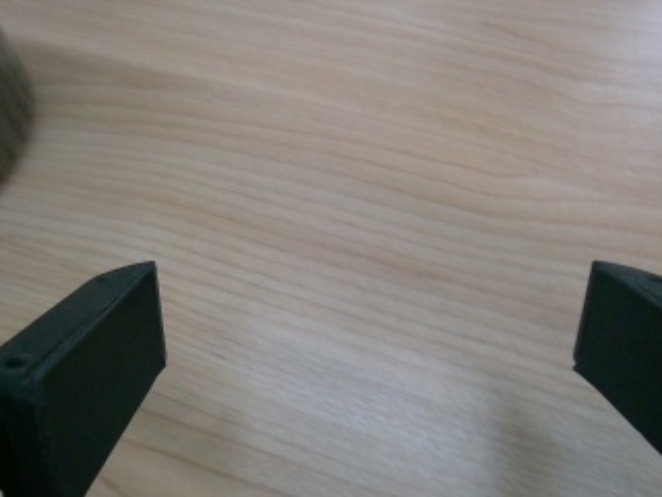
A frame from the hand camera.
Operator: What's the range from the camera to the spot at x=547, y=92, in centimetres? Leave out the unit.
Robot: 19.1
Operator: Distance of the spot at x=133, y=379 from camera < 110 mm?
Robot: Yep
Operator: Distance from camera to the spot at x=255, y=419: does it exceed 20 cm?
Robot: Nope
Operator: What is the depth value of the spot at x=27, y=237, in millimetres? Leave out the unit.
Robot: 162
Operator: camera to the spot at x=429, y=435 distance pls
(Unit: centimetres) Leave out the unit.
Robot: 12.0
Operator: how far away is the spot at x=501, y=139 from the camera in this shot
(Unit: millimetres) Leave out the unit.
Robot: 178
